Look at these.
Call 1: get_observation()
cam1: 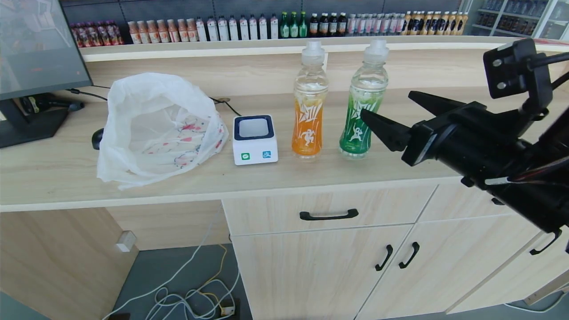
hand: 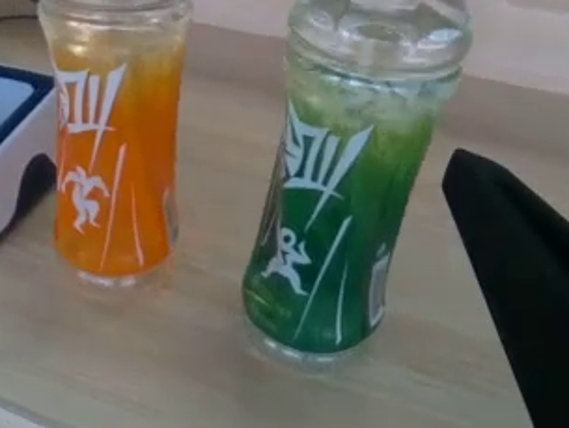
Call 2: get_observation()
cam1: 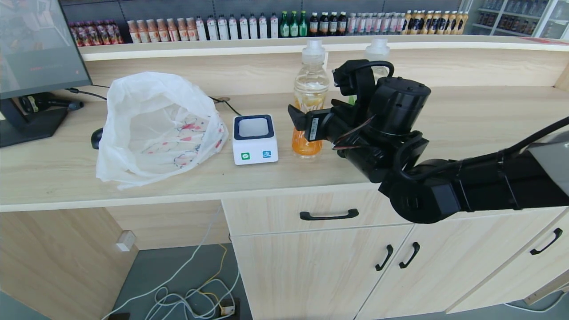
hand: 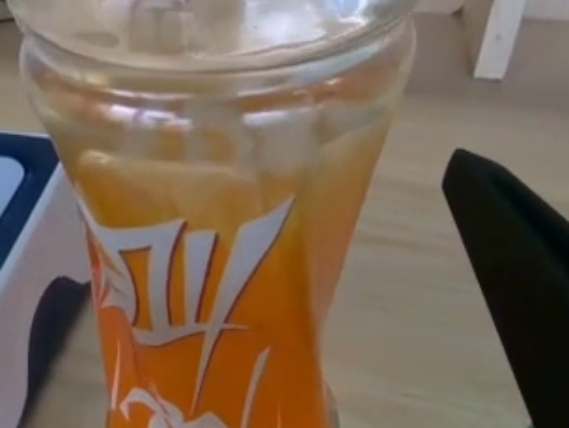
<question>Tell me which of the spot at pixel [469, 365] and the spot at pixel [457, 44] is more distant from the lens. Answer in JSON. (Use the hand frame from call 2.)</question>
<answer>{"answer": "spot at pixel [457, 44]"}</answer>
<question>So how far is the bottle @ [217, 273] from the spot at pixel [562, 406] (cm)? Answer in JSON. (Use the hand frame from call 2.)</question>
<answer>{"answer_cm": 5.4}</answer>
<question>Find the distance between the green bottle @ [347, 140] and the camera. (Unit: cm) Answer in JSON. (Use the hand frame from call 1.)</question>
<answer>{"answer_cm": 24.1}</answer>
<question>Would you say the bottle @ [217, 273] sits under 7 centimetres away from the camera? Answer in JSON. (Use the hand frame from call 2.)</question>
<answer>{"answer": false}</answer>
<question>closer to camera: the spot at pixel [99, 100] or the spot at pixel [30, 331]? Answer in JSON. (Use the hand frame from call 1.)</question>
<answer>{"answer": "spot at pixel [99, 100]"}</answer>
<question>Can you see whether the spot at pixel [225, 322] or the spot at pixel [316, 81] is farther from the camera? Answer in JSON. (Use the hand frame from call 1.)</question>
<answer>{"answer": "spot at pixel [225, 322]"}</answer>
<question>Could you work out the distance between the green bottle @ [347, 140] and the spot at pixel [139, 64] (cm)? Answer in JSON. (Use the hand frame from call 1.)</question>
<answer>{"answer_cm": 9.2}</answer>
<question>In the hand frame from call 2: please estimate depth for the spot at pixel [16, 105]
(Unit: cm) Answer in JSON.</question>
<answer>{"answer_cm": 40.2}</answer>
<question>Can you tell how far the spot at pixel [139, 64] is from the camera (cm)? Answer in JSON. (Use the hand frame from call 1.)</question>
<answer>{"answer_cm": 25.3}</answer>
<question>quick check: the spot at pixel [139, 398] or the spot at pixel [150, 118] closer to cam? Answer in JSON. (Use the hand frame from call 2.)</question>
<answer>{"answer": "spot at pixel [150, 118]"}</answer>
